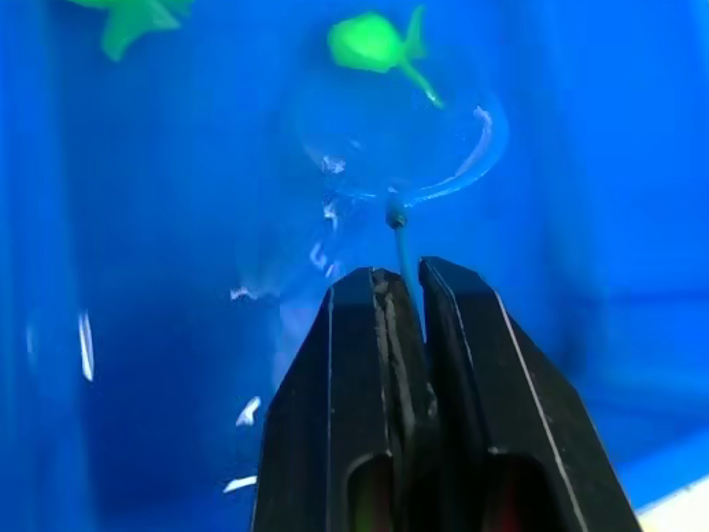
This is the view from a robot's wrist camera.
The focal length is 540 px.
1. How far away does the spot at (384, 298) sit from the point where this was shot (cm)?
7.8 cm
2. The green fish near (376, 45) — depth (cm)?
15.8 cm
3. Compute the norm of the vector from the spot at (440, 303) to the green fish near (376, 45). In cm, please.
11.0 cm
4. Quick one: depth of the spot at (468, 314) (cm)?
7.1 cm
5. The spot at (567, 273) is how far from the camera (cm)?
19.9 cm
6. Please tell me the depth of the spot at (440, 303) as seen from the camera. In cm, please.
7.5 cm
